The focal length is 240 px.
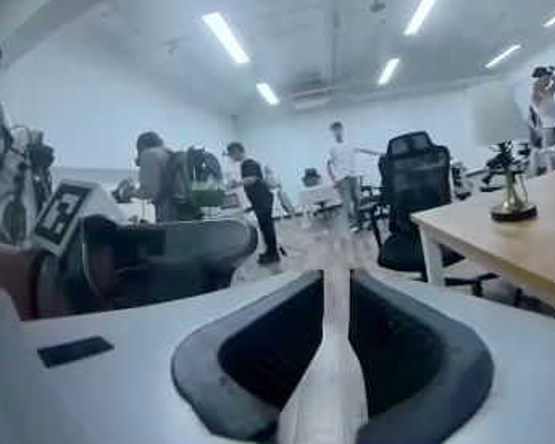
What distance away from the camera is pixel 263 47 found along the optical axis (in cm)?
365.6

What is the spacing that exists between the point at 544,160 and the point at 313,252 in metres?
2.88

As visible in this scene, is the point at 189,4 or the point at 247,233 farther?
the point at 189,4

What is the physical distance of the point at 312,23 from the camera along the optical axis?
3.05 meters

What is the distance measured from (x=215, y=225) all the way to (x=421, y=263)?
4.186 feet

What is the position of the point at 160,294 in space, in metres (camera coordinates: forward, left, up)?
(0.202, 0.095, -0.061)

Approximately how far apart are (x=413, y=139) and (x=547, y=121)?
5.752 feet

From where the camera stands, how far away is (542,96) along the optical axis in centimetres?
130.5

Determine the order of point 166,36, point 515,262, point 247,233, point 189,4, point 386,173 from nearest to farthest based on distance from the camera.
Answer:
point 247,233, point 515,262, point 386,173, point 189,4, point 166,36

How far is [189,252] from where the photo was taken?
7.27 inches

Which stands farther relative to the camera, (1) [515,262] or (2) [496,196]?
(2) [496,196]

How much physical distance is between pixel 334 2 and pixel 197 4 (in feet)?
6.48

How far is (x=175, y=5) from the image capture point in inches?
90.74

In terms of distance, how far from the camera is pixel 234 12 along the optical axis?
261.8cm

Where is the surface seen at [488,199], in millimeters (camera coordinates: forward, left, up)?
(721, -793, 39)

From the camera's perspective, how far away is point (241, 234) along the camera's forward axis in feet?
0.64

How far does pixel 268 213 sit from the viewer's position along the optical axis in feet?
11.58
